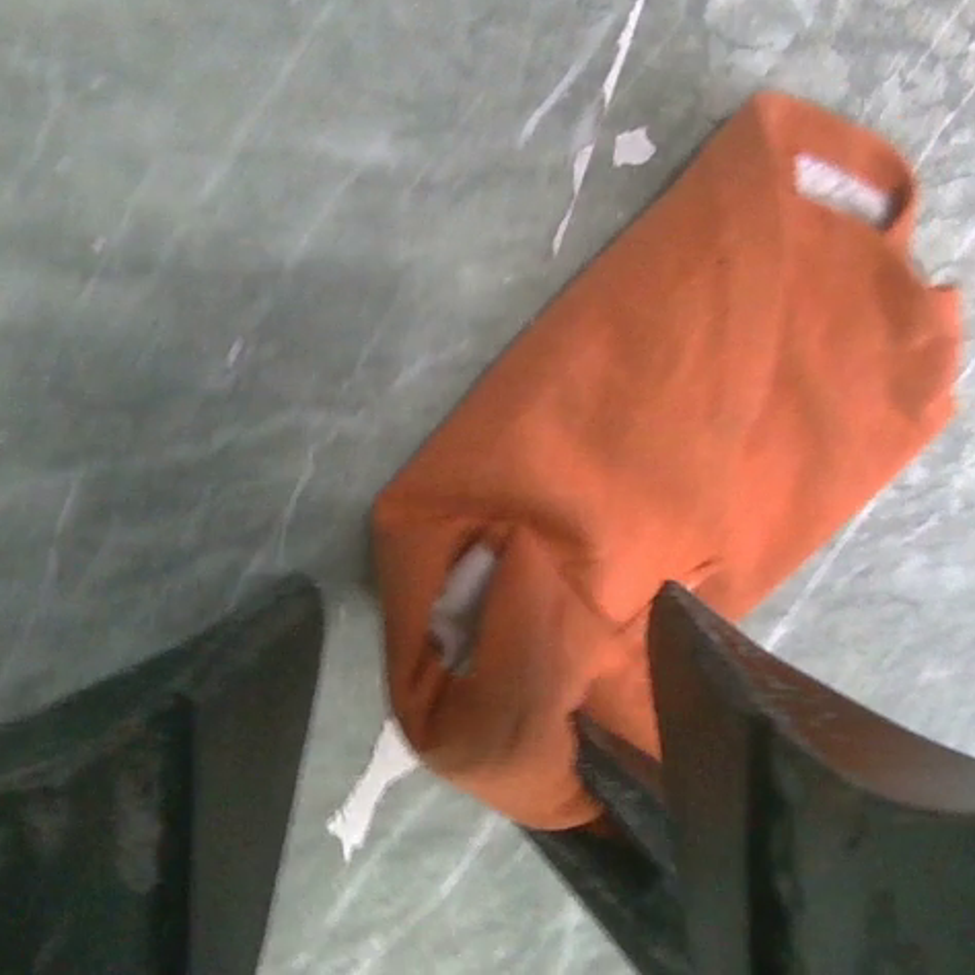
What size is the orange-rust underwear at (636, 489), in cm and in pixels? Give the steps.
True size ≈ 15.2 cm
Edges: (409, 747), (912, 176)
Apparent size = √((912 − 409)² + (747 − 176)²) = 761 px
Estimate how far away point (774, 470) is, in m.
0.187
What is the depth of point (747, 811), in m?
0.082
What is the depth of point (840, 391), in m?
0.186
